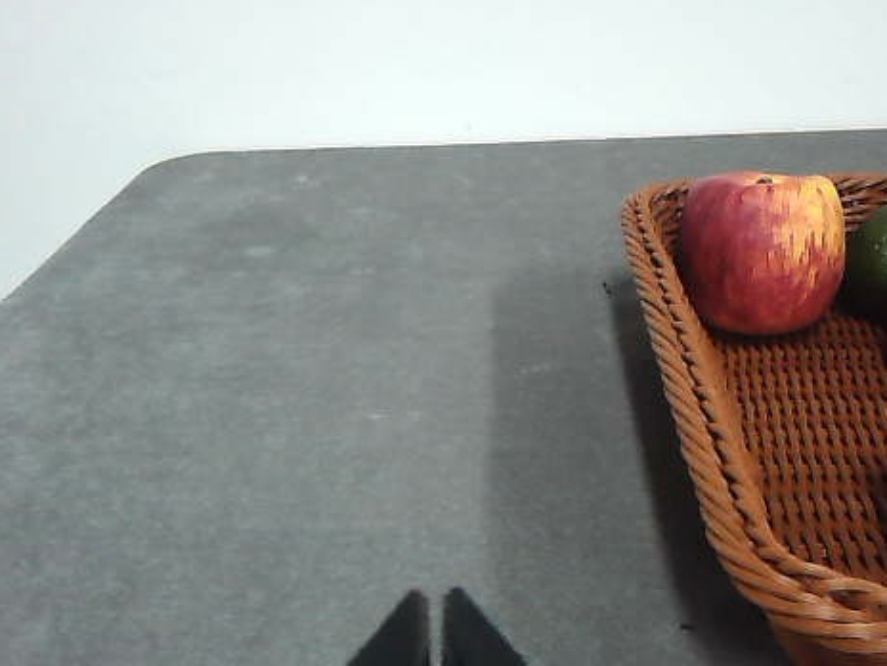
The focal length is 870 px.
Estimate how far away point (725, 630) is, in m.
0.268
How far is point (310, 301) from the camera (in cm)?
47.6
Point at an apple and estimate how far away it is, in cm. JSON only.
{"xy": [763, 234], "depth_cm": 35.7}
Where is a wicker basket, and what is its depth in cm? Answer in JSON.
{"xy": [790, 420], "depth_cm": 34.1}
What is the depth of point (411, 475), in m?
0.341
